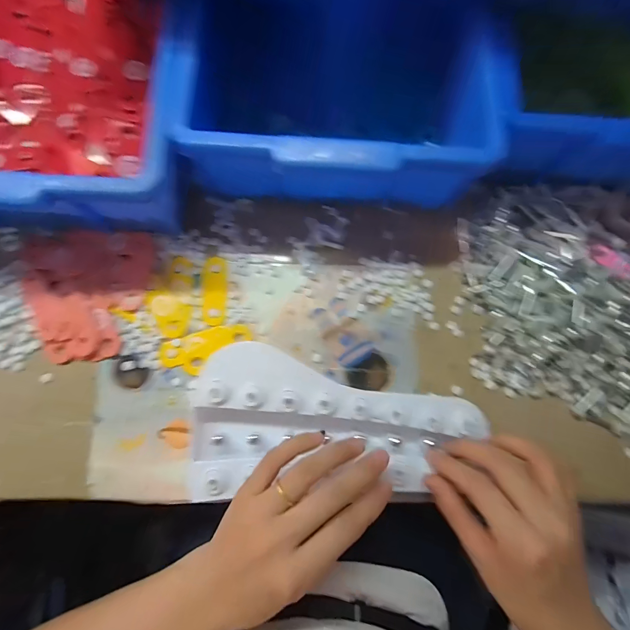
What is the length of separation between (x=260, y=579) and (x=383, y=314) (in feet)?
0.700

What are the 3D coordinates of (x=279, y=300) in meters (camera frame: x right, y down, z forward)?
(-0.033, -0.014, 0.320)

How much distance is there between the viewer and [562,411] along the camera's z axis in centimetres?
30.8

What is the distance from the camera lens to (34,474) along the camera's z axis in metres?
0.284

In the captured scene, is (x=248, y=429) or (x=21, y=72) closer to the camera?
(x=248, y=429)

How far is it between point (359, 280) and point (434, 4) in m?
0.248

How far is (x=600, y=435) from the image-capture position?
30.6 centimetres

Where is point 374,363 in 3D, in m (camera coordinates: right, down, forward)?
(0.053, 0.043, 0.311)

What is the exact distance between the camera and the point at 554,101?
37.5 cm

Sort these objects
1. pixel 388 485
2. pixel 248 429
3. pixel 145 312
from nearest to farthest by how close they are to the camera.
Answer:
pixel 388 485
pixel 248 429
pixel 145 312

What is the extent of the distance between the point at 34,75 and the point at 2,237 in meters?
0.161

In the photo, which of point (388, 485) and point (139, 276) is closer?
point (388, 485)

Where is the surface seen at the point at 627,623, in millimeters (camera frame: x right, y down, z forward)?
(387, 382, 432)

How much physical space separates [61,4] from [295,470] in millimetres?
471

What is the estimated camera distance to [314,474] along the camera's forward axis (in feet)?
0.690

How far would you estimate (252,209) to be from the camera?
33.7 cm

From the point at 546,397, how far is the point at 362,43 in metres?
0.365

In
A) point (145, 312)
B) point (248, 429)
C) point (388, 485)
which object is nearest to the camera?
point (388, 485)

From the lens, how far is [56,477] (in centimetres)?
28.3

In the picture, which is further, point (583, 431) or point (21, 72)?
point (21, 72)

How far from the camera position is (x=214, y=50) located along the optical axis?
0.287m

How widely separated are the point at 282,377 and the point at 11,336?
0.244 metres

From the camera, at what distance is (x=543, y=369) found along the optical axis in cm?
30.9
